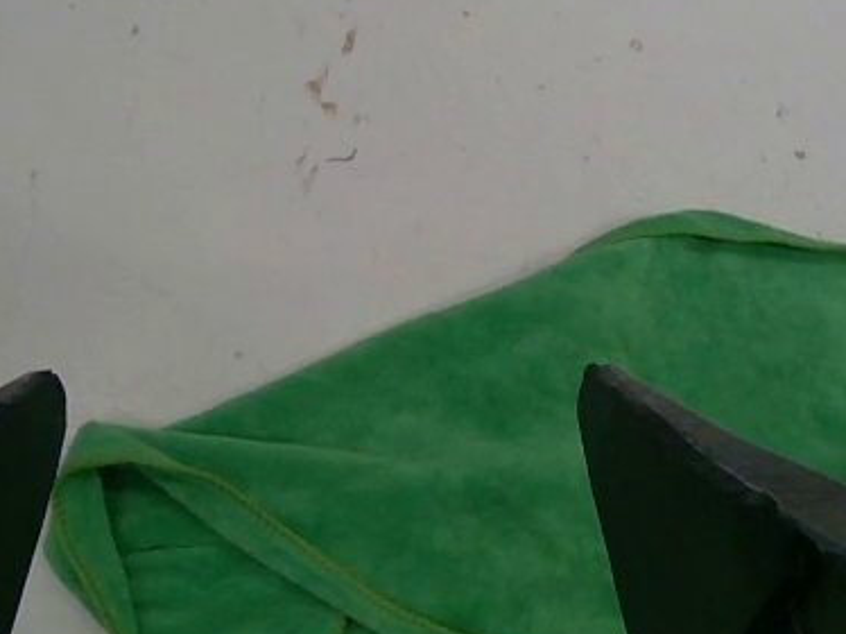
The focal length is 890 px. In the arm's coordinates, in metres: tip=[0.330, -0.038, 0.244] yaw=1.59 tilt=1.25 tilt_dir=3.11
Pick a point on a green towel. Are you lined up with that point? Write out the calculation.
Green towel: at (369, 533)
Going straight down, the gripper lands at: (253, 508)
Error right in the picture: about 0.046 m
Error up in the picture: about -0.008 m
Picture right, in the arm's axes = (cos(yaw), sin(yaw)) = (cos(1.59), sin(1.59)) = (-0.019, 1.000)
Picture up, in the arm's axes = (-sin(yaw), cos(yaw)) = (-1.000, -0.019)
Move = error right * picture right + error up * picture up = 0.046 * (-0.019, 1.000) + (-0.008) * (-1.000, -0.019) = (0.007, 0.046) m
New position = tip + move = (0.330, -0.038) + (0.007, 0.046) = (0.337, 0.008) m
Length of the move = sqrt(0.007^2 + 0.046^2) = 0.047 m
Lined up (within 0.02 m)? 0.047 >= 0.02, so no
